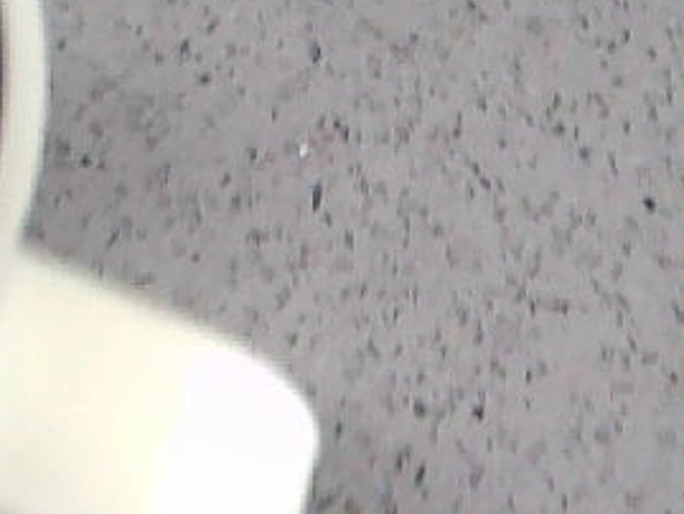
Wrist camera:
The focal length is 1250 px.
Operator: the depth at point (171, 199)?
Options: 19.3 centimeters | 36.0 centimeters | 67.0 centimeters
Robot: 19.3 centimeters
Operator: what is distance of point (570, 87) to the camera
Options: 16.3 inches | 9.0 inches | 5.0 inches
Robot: 9.0 inches
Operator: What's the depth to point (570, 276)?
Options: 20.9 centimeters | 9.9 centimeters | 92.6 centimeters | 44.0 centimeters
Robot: 20.9 centimeters
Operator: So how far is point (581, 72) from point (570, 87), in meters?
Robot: 0.004 meters.
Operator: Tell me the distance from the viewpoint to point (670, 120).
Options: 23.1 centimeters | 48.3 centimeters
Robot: 23.1 centimeters
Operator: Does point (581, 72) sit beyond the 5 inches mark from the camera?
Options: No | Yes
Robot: Yes
